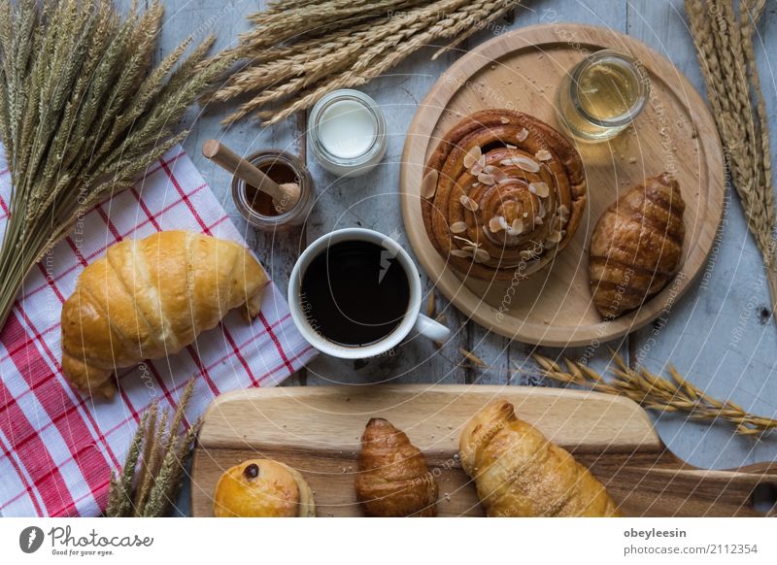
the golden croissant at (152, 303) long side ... 14 cm
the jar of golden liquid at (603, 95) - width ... 5 cm
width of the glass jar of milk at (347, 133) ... 6 cm
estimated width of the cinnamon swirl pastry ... 11 cm
